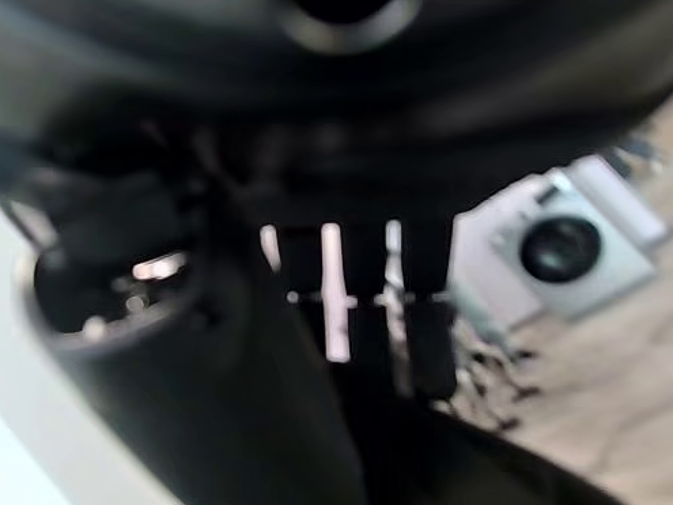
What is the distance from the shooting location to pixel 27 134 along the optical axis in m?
0.059

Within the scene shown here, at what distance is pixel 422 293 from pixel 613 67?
90 millimetres

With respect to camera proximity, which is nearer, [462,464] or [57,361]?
[57,361]

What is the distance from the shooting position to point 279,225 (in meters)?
0.076

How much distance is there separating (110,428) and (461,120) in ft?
0.253

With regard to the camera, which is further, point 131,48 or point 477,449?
point 477,449

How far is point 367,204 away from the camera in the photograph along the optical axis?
73mm

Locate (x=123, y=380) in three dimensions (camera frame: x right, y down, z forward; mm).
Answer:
(-34, 20, 65)

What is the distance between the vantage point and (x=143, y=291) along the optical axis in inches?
2.66

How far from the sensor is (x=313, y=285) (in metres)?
0.133

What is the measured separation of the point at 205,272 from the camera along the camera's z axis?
64 mm

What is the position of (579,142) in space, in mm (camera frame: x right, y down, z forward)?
(37, -17, 63)

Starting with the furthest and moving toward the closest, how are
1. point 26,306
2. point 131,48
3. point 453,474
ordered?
1. point 453,474
2. point 26,306
3. point 131,48

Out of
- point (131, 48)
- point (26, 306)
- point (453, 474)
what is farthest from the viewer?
point (453, 474)

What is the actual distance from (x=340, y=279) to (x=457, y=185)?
7.3 cm

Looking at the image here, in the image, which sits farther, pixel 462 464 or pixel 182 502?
pixel 462 464

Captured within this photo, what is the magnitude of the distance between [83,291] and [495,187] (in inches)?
2.78

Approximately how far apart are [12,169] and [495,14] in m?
0.067

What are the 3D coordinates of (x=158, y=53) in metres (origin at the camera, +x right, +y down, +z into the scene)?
(-0.020, -0.023, 0.051)

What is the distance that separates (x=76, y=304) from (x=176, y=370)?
20 millimetres

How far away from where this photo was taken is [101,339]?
0.064 m

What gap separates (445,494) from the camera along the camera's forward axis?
98 mm

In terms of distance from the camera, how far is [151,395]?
0.066 meters
